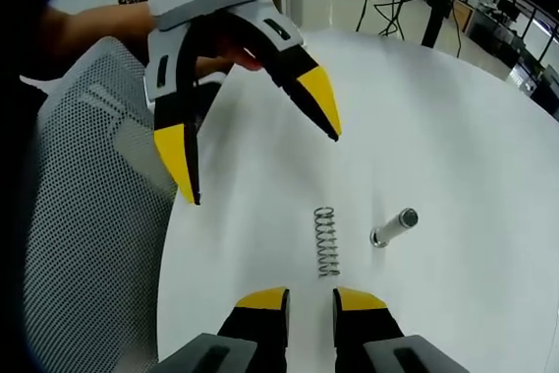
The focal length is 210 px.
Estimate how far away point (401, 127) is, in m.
0.20
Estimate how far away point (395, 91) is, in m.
0.23
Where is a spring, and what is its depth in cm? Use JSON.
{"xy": [325, 224], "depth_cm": 16.4}
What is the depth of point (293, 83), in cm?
11.1
